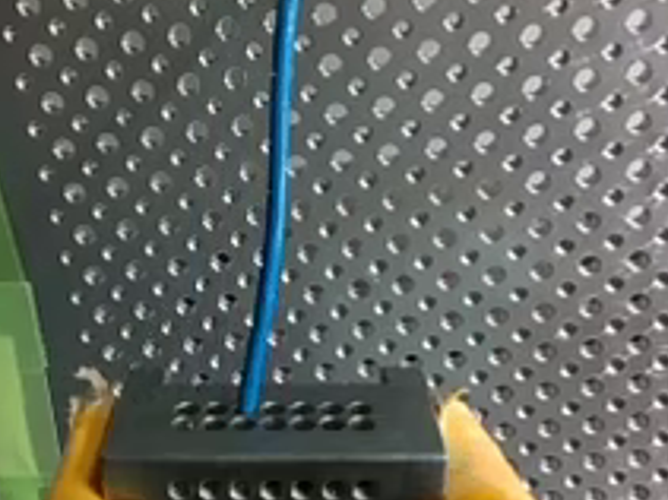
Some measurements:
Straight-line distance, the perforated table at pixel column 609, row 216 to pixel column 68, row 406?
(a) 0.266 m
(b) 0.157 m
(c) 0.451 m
(a)
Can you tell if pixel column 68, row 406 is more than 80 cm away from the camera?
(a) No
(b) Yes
(a)
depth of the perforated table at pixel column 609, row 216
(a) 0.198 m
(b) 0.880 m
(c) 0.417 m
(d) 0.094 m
(c)
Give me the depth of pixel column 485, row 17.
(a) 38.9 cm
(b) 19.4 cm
(a)
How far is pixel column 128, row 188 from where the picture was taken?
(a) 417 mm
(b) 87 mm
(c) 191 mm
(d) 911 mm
(a)
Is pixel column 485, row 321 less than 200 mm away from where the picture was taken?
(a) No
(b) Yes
(a)
